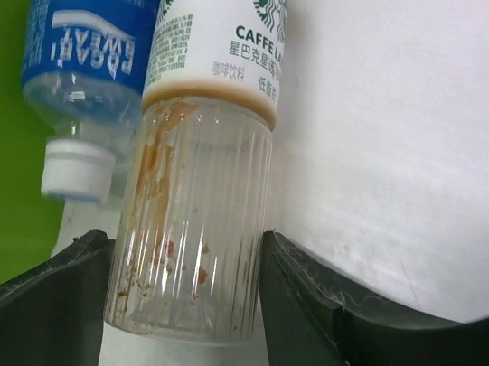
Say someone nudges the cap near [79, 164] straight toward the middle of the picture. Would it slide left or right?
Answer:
right
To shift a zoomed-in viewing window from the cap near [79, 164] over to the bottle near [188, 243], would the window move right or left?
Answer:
right
